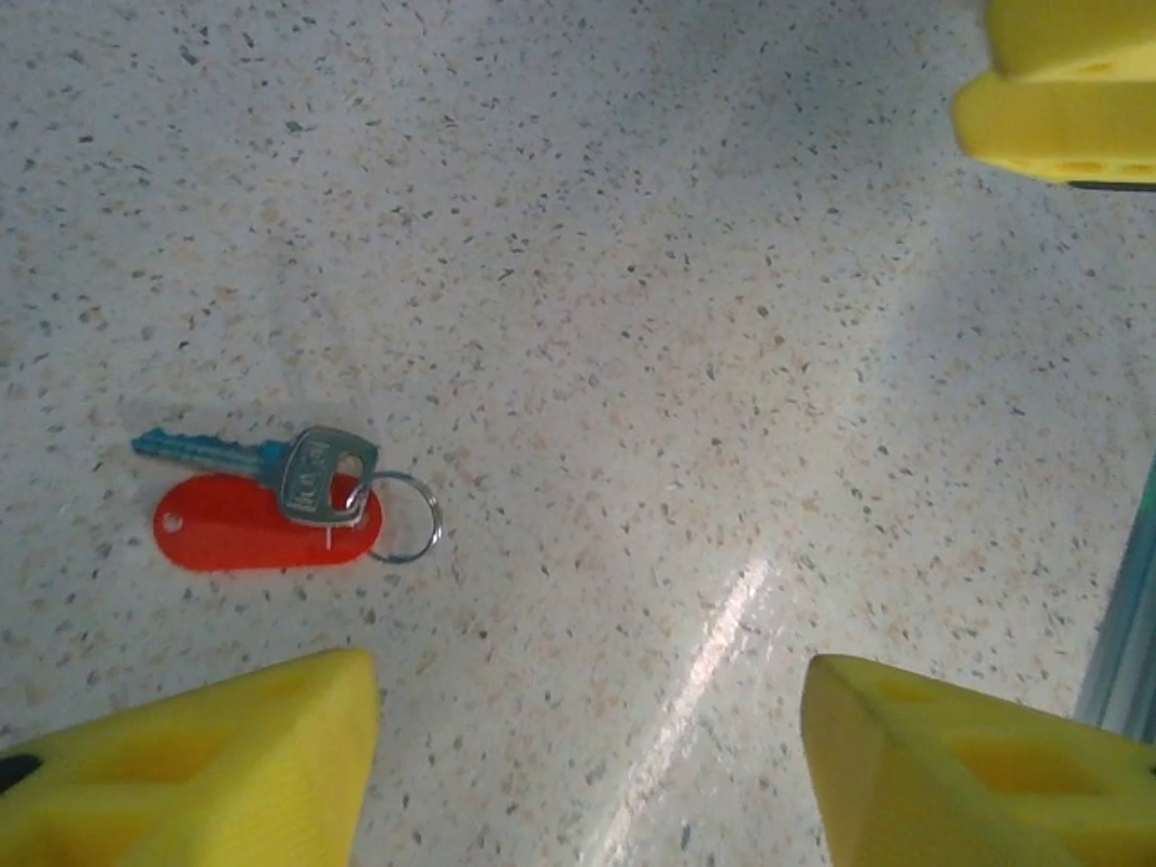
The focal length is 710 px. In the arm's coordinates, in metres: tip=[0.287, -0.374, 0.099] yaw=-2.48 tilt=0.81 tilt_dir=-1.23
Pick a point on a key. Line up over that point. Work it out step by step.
Key: at (322, 474)
Where the gripper would land: (480, 665)
Gap right in the image ~ -0.041 m
Gap up in the image ~ 0.043 m
Image right, in the arm's axes = (cos(yaw), sin(yaw)) = (cos(-2.48), sin(-2.48)) = (-0.789, -0.614)
Image up, in the arm's axes = (-sin(yaw), cos(yaw)) = (0.614, -0.789)
Move = gap right * image right + gap up * image up = -0.041 * (-0.789, -0.614) + 0.043 * (0.614, -0.789) = (0.059, -0.009) m
New position = tip + move = (0.287, -0.374) + (0.059, -0.009) = (0.346, -0.383) m
Distance to move = sqrt(0.059**2 + (-0.009)**2) = 0.060 m
Lined up before the move (within 0.02 m)? 0.060 >= 0.02, so no
